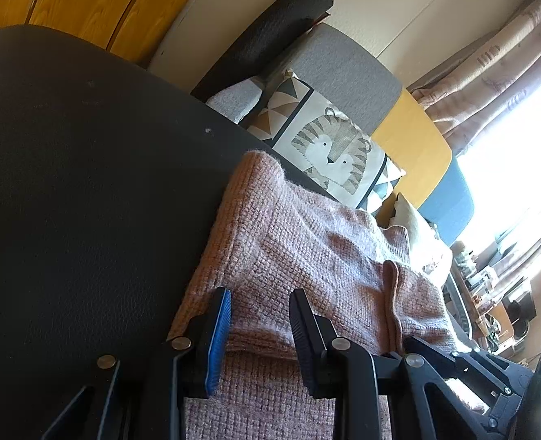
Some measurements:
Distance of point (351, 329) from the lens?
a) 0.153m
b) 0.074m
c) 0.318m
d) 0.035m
a
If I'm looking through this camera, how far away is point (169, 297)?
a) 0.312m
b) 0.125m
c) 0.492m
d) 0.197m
b
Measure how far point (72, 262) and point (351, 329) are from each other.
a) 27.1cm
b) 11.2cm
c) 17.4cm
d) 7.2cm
c
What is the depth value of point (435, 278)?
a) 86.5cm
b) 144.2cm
a
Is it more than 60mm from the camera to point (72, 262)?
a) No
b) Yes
b
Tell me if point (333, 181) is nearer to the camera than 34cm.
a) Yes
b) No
b
